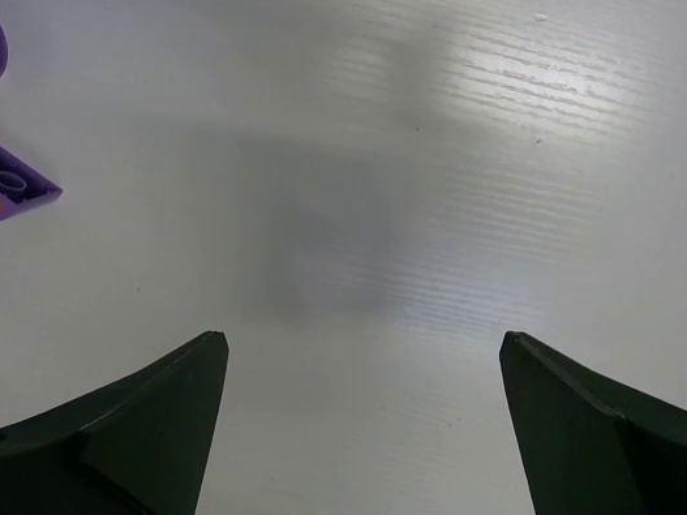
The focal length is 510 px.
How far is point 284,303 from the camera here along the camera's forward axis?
0.263 metres

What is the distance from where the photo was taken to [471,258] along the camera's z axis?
0.241 meters

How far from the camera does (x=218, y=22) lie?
0.221 metres

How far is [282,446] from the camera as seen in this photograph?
0.295 metres

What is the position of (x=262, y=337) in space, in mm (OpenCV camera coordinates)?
(-42, 42, 271)

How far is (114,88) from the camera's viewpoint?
9.32 inches

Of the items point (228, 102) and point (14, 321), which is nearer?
point (228, 102)

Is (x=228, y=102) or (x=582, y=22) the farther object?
(x=228, y=102)

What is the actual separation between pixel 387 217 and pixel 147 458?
0.163m

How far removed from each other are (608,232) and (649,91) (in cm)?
6.2

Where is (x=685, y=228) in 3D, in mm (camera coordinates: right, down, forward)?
(154, -13, 222)

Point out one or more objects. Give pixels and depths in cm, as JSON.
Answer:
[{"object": "white bench", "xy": [467, 145], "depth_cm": 22.3}]

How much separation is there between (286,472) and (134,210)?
171mm

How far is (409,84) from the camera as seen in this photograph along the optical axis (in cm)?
21.8

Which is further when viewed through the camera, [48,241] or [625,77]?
[48,241]

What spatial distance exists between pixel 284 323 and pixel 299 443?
77mm

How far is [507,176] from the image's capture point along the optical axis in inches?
8.87

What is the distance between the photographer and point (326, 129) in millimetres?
230
